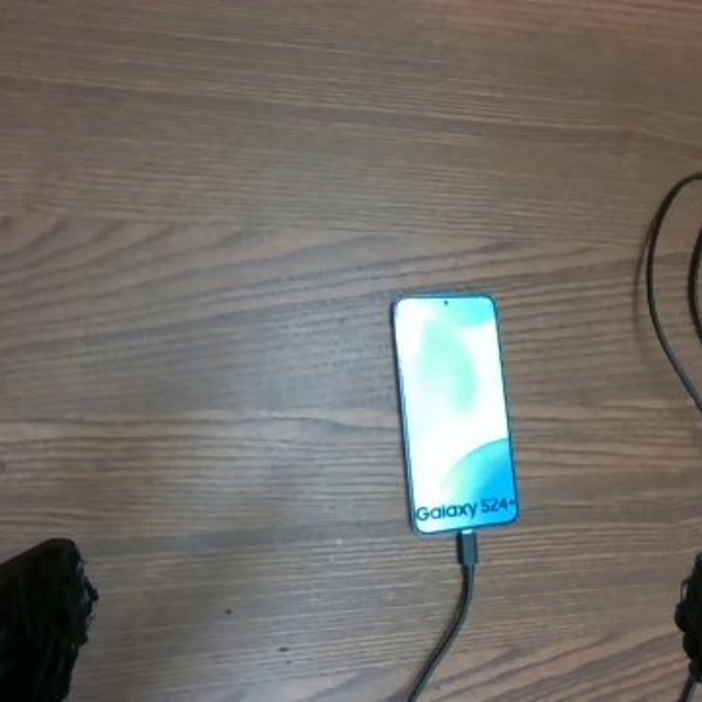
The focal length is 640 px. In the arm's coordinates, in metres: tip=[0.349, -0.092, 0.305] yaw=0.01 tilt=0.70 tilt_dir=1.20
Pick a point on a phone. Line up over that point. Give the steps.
Phone: pixel (449, 363)
Where the gripper would land: (243, 496)
Gap right in the image ≈ 0.132 m
Gap up in the image ≈ 0.089 m
Image right, in the arm's axes = (cos(yaw), sin(yaw)) = (cos(0.01), sin(0.01)) = (1.000, 0.010)
Image up, in the arm's axes = (-sin(yaw), cos(yaw)) = (-0.010, 1.000)
Move = gap right × image right + gap up × image up = 0.132 × (1.000, 0.010) + 0.089 × (-0.010, 1.000) = (0.131, 0.090) m
Target = tip + move = (0.349, -0.092) + (0.131, 0.090) = (0.480, -0.002) m
Distance to move = √(0.131² + 0.090²) = 0.159 m
Lined up before moving (within 0.02 m)? 0.159 ≥ 0.02, so no
